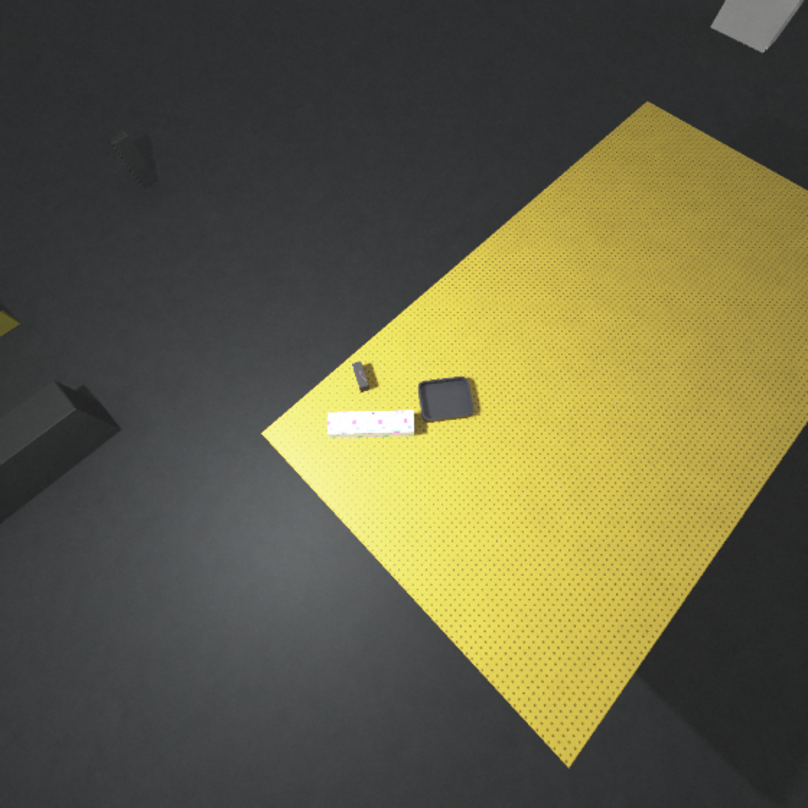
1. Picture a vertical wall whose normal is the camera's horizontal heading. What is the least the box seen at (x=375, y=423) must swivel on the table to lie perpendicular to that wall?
89 degrees
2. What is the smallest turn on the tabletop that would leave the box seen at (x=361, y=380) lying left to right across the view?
72 degrees
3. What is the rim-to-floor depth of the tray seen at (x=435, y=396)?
1.4 cm
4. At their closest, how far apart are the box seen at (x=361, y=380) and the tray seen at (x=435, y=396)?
10.1 cm
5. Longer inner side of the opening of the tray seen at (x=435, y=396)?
9.9 cm
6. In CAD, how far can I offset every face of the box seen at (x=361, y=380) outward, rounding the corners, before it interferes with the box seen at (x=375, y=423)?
5.3 cm
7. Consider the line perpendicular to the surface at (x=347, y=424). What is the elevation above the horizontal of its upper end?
89 degrees
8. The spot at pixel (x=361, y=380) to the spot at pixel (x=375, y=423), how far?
10.1 cm
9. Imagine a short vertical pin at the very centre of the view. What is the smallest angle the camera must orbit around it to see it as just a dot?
21 degrees
